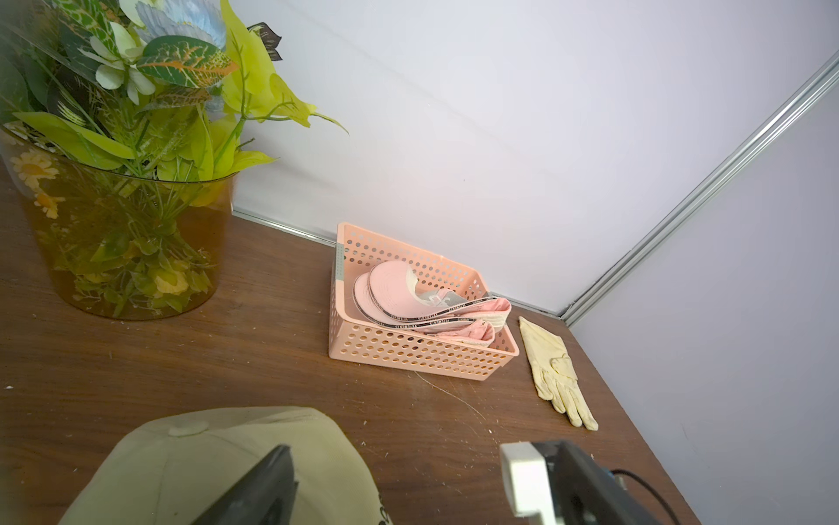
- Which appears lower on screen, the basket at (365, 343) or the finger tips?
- the finger tips
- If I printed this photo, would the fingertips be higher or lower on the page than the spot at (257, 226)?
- lower
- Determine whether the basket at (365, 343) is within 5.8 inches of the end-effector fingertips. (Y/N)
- N
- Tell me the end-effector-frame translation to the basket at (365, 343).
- 2.7 inches left, 5.7 inches down, 9.5 inches forward
